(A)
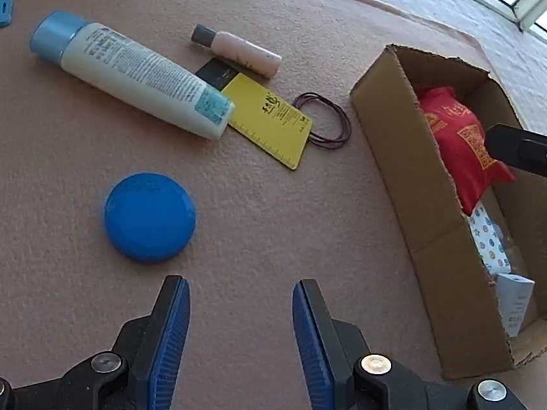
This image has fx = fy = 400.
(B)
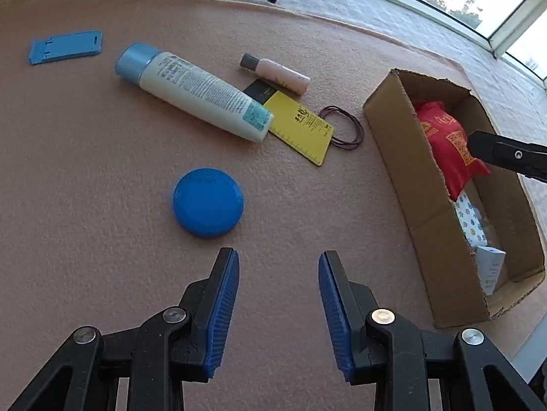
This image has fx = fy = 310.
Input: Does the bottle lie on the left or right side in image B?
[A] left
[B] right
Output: [A] left
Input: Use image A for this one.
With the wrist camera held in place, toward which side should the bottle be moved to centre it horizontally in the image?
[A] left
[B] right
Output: [B] right
